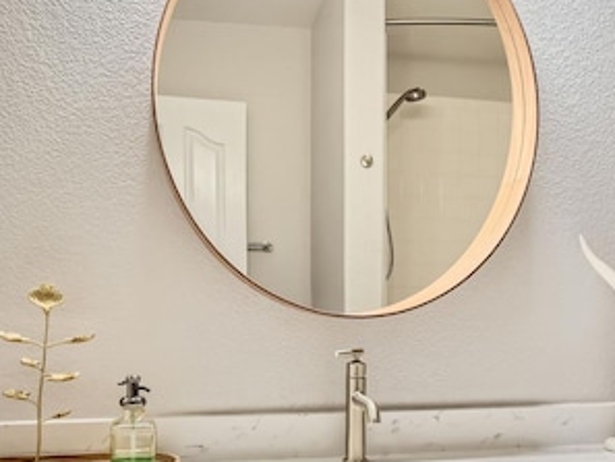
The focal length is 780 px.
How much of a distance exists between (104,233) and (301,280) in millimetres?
370

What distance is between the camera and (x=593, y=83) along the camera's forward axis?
1.67 m

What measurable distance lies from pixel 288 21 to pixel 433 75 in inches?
12.1

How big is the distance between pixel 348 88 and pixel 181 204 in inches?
15.6

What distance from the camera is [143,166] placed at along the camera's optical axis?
1.47 metres

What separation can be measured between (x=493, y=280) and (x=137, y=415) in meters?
0.75

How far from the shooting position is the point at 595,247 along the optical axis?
162 centimetres

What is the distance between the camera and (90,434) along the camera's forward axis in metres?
1.38

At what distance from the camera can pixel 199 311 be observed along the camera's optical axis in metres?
1.46

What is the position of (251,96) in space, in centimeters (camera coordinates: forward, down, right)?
(151, -25, -10)

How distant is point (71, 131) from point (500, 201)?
84 centimetres

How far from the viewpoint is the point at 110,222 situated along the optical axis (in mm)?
1447

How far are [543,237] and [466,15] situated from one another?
0.47 metres

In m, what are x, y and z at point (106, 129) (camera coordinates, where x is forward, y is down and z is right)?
(1.46, -0.18, -0.36)

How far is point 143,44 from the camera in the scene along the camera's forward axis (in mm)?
1493

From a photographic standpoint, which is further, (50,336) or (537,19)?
(537,19)

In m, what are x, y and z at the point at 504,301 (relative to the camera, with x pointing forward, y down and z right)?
(1.58, 0.14, 0.40)

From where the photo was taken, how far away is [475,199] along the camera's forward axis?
1587 millimetres

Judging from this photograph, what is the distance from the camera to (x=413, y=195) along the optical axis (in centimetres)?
157
